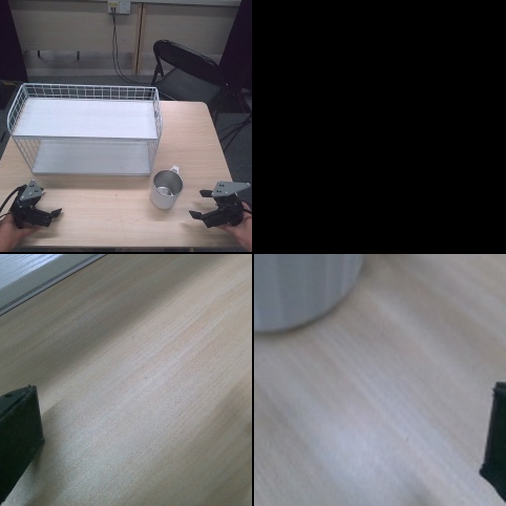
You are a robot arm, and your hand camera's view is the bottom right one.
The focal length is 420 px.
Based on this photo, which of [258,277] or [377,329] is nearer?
[258,277]

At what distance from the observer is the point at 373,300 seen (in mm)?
172

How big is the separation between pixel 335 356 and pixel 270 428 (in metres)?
0.04

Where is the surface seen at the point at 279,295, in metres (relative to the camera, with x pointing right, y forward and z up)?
(-0.033, 0.135, 0.028)

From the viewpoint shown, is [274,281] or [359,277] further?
[359,277]

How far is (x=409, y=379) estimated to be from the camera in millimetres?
157

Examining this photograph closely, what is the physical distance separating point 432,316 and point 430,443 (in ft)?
0.18

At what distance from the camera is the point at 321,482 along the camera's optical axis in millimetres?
135

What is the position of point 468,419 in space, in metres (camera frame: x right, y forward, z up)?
(0.029, 0.152, -0.014)

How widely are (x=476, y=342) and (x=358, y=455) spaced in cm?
6.4

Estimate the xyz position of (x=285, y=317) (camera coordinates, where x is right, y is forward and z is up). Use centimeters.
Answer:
(-3.4, 14.7, 2.3)

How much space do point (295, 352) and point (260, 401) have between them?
24 mm

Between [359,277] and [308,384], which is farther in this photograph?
[359,277]

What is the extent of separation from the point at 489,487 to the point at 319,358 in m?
0.07

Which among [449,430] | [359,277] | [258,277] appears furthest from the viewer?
[359,277]

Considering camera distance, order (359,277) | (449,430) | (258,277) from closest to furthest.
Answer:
(258,277) < (449,430) < (359,277)

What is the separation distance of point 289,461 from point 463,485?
0.06m

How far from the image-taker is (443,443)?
147 mm

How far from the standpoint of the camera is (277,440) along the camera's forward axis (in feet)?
0.46

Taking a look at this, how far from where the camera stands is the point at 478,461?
146 mm

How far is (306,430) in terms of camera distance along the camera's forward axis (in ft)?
0.47

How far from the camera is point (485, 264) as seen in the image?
0.19 meters

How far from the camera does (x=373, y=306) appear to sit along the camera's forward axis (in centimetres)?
17.1
